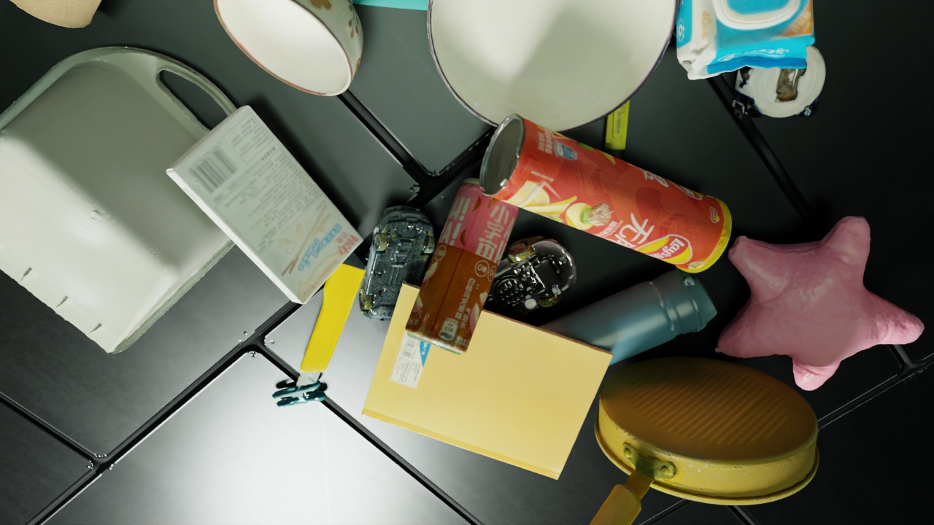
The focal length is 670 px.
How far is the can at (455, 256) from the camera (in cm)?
58.6
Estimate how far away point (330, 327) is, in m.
0.66
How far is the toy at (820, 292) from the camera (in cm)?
64.6
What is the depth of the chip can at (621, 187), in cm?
57.1
